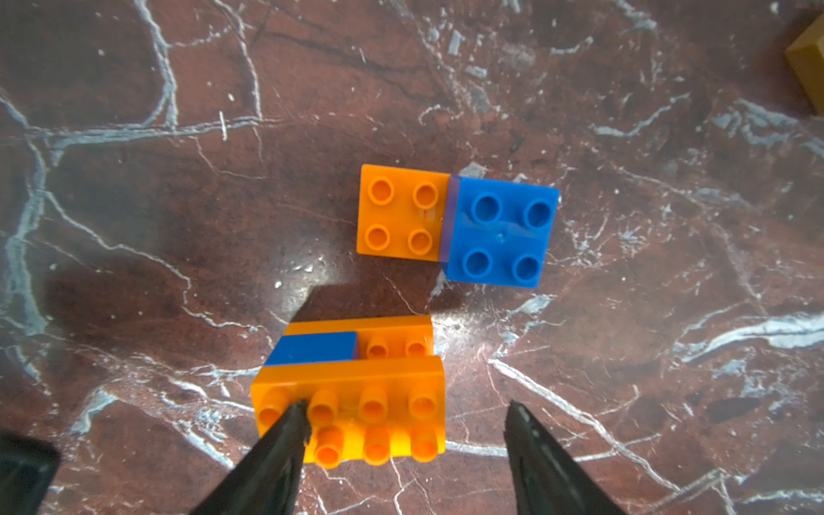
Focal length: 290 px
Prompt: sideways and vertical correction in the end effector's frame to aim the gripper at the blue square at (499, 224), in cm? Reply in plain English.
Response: To center the blue square at (499, 224) on the tool axis, the gripper moves 3 centimetres right and 5 centimetres up.

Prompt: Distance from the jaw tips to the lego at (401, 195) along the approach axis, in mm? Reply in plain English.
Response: In the pointing direction, the distance still to close between the jaws and the lego at (401, 195) is 42 millimetres.

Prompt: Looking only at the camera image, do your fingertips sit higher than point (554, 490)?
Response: Yes.

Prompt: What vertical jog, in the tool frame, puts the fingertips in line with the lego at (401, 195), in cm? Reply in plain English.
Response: For the arm to point straight at the lego at (401, 195), its up/down shift in the gripper's frame is 6 centimetres up.

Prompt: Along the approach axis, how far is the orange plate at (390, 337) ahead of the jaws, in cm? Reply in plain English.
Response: Along the tool axis, the orange plate at (390, 337) sits beyond the tool tip by 3 centimetres.

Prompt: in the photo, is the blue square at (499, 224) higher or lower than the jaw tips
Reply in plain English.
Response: The blue square at (499, 224) is higher in the photo.

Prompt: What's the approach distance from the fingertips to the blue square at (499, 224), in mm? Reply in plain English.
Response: Depth-wise, along the approach, the blue square at (499, 224) lies in front of the fingers by 24 millimetres.

